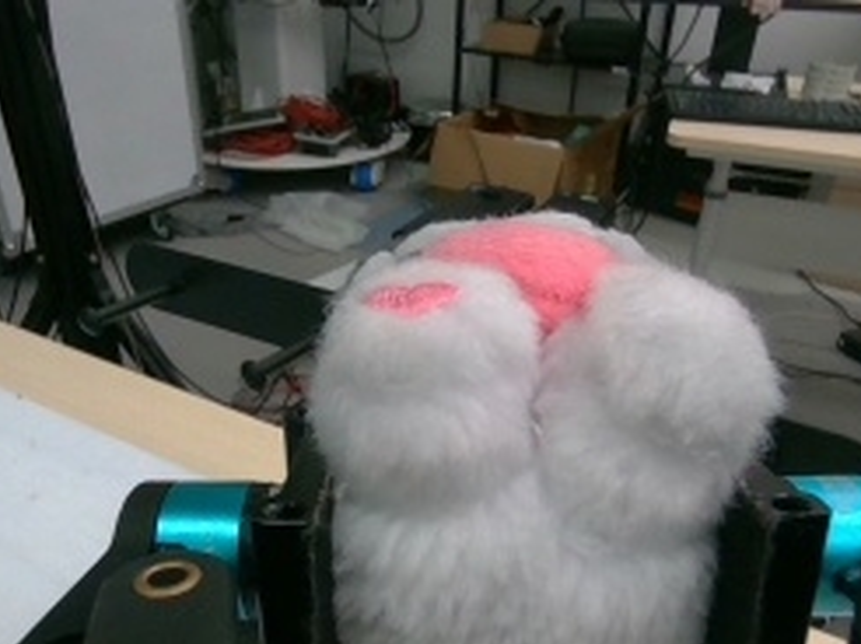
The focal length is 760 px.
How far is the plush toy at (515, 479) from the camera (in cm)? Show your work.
Physical size ≈ 4.7 cm
Edge pixels: (312, 418), (710, 539)
Size in pixels = √((710 − 312)² + (539 − 418)²) = 416 px
Depth = focal length × physical size / size in pixels = 760 × 4.7 / 416 = 8.6 cm
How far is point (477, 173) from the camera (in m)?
2.66
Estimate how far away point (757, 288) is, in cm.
235.0
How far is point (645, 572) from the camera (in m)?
0.08
